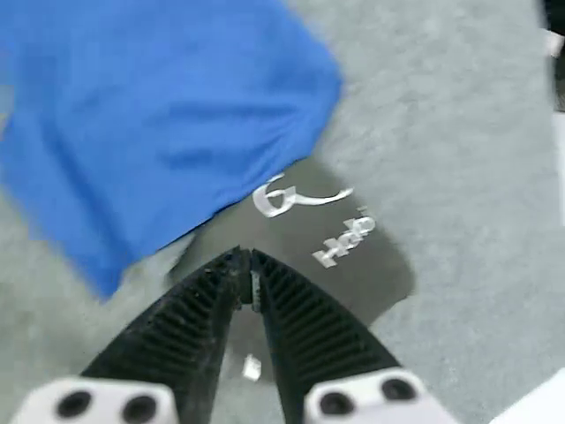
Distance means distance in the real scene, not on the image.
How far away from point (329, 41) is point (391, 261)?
0.177 m

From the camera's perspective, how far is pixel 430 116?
0.330 m

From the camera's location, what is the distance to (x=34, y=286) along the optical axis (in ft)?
0.853

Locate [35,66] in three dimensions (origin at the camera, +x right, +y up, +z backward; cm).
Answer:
(-13.5, 7.8, -22.5)

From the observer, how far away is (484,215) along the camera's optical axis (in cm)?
39.1

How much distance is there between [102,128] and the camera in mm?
246

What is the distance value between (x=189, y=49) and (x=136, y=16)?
0.034 metres

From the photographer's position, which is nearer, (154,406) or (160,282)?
(154,406)

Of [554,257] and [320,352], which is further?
[554,257]

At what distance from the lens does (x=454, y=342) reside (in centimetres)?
42.4

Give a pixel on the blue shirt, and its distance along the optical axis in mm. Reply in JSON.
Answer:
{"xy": [160, 116], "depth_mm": 255}

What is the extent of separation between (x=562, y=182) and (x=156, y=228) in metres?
0.403

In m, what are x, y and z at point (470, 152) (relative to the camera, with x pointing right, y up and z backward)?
(0.171, 0.048, -0.358)

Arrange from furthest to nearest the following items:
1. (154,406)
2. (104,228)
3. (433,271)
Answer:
(433,271) → (104,228) → (154,406)

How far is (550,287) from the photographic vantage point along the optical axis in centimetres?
45.4

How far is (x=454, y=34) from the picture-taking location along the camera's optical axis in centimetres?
31.6

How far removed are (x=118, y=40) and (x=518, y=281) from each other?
0.441 meters

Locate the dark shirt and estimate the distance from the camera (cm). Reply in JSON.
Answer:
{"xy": [300, 230], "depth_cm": 29.7}

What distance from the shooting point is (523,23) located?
0.336m
